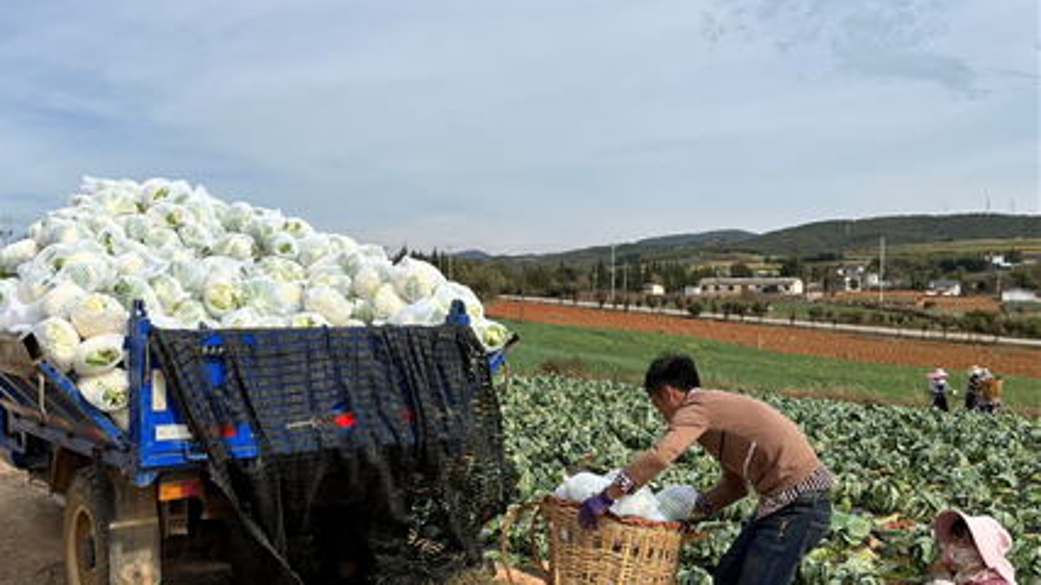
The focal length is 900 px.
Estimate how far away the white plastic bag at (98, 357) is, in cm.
521.9
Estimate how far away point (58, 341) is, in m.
5.25
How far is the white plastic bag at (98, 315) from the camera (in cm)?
540.2
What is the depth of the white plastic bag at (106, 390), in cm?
519.5
